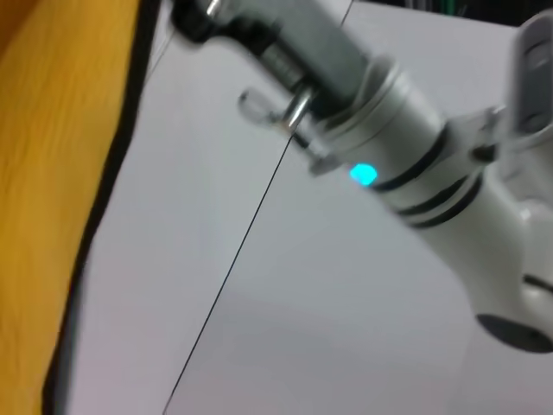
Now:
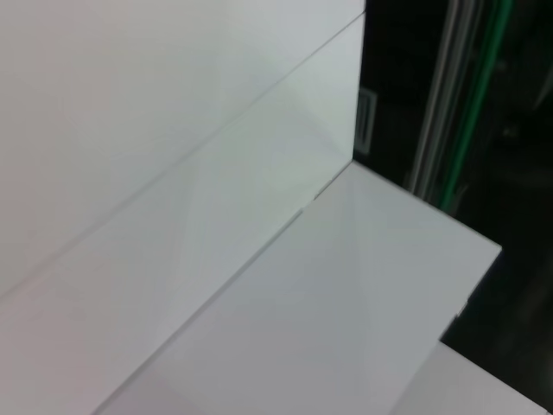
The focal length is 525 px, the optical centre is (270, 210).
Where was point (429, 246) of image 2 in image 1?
[480, 60]
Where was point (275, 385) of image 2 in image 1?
[362, 264]
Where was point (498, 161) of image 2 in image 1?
out of view
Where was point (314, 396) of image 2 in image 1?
[409, 261]
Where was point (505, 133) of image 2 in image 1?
out of view
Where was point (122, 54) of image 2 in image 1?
out of view
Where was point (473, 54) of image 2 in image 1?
out of view
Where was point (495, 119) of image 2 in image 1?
out of view
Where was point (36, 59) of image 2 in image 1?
out of view
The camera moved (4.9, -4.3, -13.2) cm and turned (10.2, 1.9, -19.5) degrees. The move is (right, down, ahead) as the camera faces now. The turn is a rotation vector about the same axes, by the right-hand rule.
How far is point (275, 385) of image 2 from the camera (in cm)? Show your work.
Match in image 1: (362, 264)
Lens distortion: small
Without the rotation = (362, 264) rotated by (-10.2, -1.9, 19.5) degrees = (308, 385)
Shift in x = 308 - 275 = 33 px
Pixels from centre = 308 - 270 = 38 px
Depth = (focal length * move right - pixels from centre * move ahead) / shift = (525 * 4.9 - 38 * (-13.2)) / 33 = (2572.5 - (-501.6)) / 33 = 3074.1 / 33 = 93.2 cm
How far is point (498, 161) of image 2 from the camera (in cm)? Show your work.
Match in image 1: out of view, so can't triangulate
Estimated depth ~ 293.6 cm
